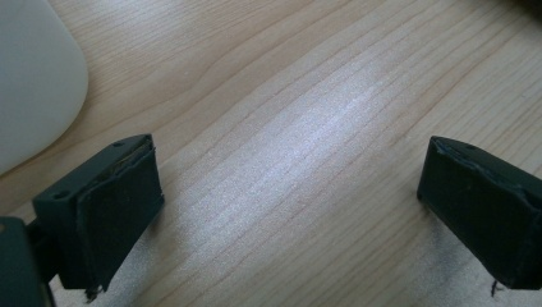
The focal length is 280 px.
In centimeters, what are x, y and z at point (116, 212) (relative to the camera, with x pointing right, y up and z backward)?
(-3.6, -1.4, -6.5)

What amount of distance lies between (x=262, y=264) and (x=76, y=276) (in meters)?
0.05

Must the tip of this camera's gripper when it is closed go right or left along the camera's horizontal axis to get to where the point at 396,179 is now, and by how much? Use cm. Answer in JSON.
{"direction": "right", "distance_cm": 3.5}

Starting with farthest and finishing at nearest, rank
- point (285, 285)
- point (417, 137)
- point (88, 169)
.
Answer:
point (417, 137) → point (285, 285) → point (88, 169)

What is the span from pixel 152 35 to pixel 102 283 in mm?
105

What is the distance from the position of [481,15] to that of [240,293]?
16.2 centimetres

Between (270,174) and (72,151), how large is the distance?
7.4 centimetres

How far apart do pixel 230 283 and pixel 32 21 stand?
99 millimetres

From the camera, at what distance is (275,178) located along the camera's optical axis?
0.322ft

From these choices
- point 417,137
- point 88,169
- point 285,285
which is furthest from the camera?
point 417,137

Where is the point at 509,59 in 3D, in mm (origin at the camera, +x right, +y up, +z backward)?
(106, 41, -122)

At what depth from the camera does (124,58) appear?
118 mm

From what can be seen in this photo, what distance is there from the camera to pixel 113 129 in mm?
105

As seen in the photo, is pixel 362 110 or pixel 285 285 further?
pixel 362 110

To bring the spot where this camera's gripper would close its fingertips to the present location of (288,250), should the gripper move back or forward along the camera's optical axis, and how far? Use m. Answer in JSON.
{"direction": "back", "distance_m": 0.024}

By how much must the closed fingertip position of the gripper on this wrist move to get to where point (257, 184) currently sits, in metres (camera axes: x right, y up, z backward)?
(-0.015, -0.005, 0.015)

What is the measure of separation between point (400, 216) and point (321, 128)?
0.04 meters

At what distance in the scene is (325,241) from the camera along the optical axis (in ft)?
0.29

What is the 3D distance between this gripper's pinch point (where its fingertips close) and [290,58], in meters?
0.05

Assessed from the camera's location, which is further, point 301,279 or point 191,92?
point 191,92

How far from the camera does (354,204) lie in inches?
3.74

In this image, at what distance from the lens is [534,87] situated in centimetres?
11.6

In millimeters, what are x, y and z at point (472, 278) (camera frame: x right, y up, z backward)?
(63, -39, -86)

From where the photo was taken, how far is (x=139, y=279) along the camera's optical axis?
8.5cm

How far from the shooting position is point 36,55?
0.08m

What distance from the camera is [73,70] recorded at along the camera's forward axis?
100mm

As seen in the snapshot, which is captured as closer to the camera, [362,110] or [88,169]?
[88,169]
